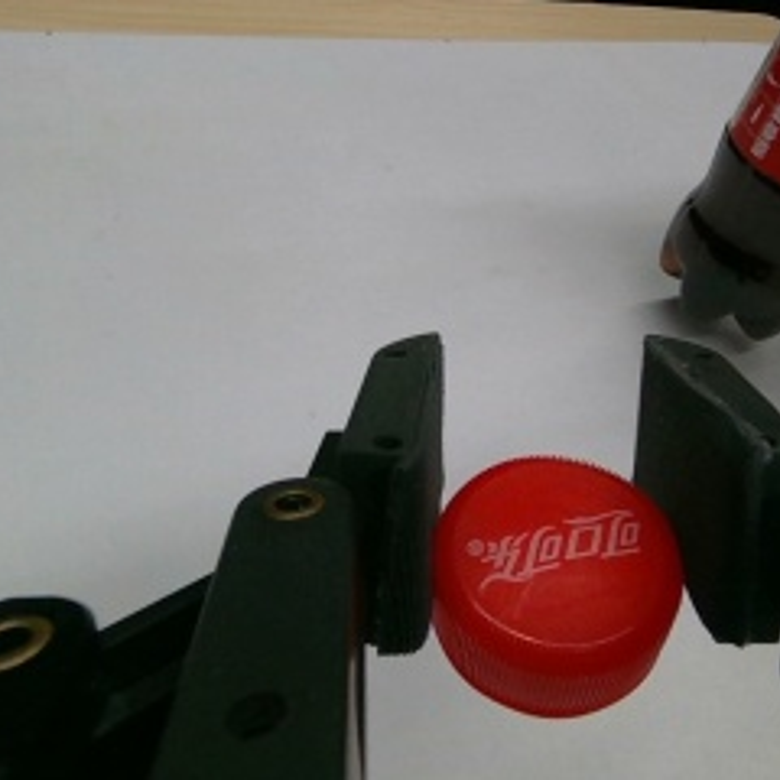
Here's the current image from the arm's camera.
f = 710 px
Ignore everything else; how wide is the red cap? Report lengths in centimetres.
Answer:
3.0
